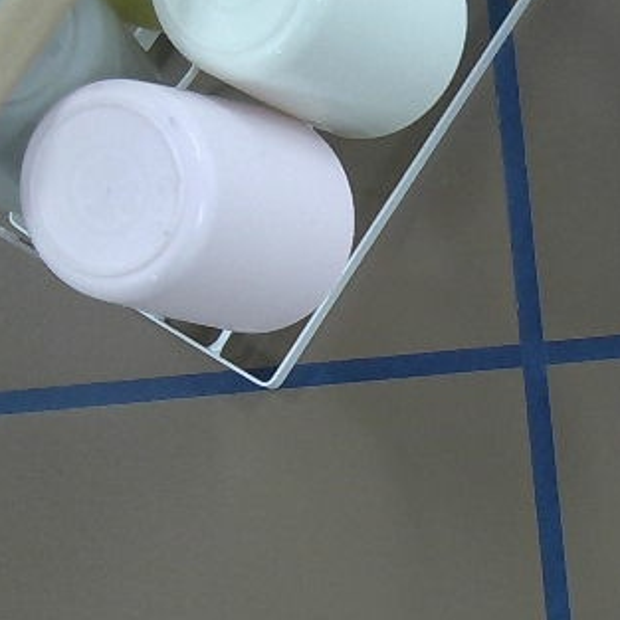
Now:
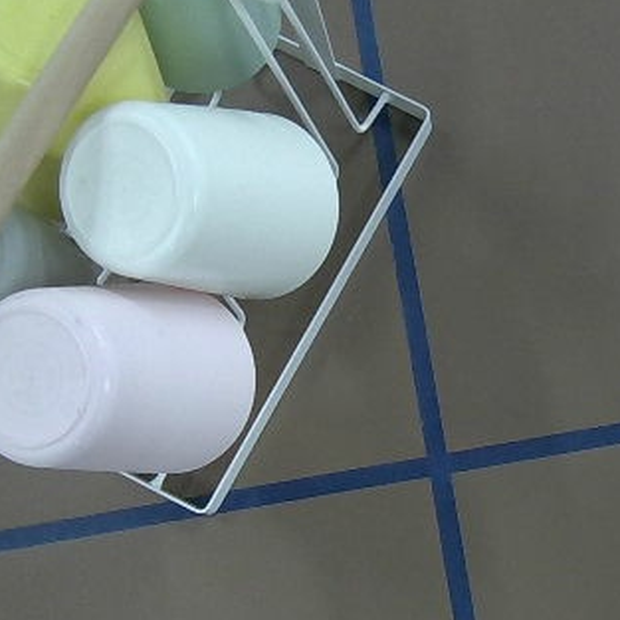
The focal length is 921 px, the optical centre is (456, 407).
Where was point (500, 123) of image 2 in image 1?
out of view
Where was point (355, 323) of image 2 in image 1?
[449, 186]
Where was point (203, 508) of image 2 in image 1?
[265, 381]
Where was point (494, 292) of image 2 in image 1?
[610, 163]
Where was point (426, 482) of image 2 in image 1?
[518, 372]
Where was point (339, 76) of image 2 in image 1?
out of view
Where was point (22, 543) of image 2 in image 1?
[59, 404]
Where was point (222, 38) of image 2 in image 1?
out of view
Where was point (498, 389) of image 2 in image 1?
[606, 274]
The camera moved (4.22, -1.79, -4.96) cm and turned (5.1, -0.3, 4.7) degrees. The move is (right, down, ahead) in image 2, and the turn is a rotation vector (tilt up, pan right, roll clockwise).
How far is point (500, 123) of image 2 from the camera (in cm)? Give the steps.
In image 1: out of view, so can't triangulate
Depth by eye ≈ 46.7 cm
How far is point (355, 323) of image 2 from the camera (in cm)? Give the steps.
In image 1: (449, 186)
Lens distortion: small
Corrected for the turn = (449, 186) rotated by (-5.1, 0.3, -4.7) degrees = (439, 272)
Disparity in x = 439 − 355 = 84 px
Pixels from centre = 439 − 456 = -17 px
Depth = (focal length × move right − pixels from centre × move ahead) ÷ disparity = (921 × 4.22 − (-17) × (-4.96)) ÷ 84 = (3886.62 − 84.32) ÷ 84 = 3802.3 ÷ 84 = 45.3 cm
